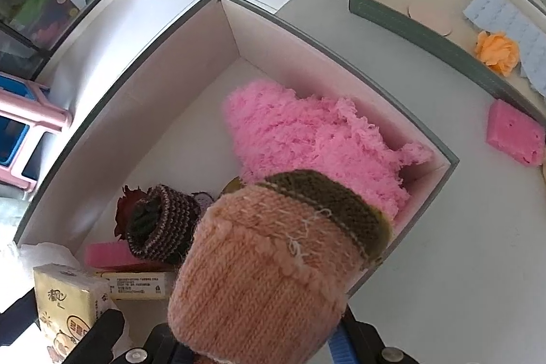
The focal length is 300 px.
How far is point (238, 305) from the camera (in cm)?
8.0
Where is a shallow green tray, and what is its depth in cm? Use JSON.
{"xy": [411, 25], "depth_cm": 21.0}
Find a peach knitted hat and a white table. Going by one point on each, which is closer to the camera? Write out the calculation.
Peach knitted hat: pixel (266, 281), depth ≈ 7.9 cm
White table: pixel (464, 281), depth ≈ 21.8 cm
Depths: 7.9 < 21.8
Closer: peach knitted hat
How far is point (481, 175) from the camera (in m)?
0.22
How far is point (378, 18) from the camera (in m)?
0.23
